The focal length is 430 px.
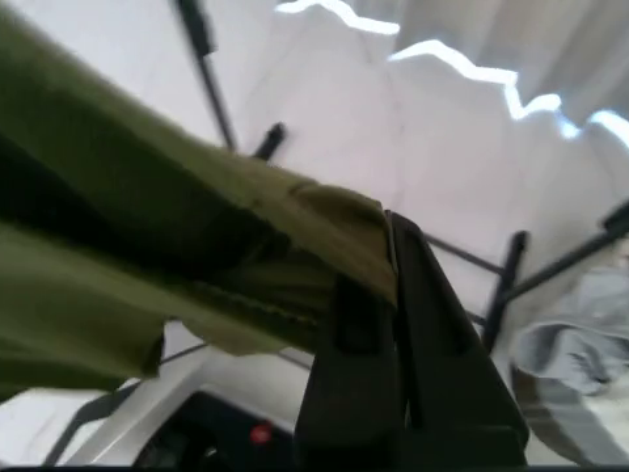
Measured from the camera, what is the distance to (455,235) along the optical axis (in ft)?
3.55

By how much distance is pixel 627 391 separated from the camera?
1.760 ft

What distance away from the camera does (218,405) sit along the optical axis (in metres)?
0.71

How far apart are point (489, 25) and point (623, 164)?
555mm

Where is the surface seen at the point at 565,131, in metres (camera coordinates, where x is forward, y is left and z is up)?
(1.186, -0.741, 0.309)

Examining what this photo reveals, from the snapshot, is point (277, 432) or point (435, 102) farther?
point (435, 102)

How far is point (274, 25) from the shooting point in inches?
53.14

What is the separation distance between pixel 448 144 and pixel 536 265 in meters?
0.41

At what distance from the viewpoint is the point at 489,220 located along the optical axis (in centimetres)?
109.7

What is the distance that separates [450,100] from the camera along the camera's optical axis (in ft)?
4.06

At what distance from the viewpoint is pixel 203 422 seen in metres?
0.71

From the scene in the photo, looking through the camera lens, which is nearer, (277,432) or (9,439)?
(277,432)

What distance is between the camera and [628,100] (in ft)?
3.57

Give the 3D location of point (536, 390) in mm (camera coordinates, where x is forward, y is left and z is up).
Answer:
(797, -438, -303)

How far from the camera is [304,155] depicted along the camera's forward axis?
3.882 ft

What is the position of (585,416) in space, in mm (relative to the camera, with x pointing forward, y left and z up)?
(657, -445, -297)

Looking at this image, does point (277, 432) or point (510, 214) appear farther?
point (510, 214)

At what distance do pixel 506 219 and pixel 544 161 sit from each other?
0.23 meters

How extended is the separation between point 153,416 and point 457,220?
0.82m

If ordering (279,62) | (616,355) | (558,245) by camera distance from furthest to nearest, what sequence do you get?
(279,62) → (558,245) → (616,355)

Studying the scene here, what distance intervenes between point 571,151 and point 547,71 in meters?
0.24

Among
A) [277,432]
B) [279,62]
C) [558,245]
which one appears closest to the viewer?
[277,432]

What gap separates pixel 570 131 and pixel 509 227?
38.1 cm
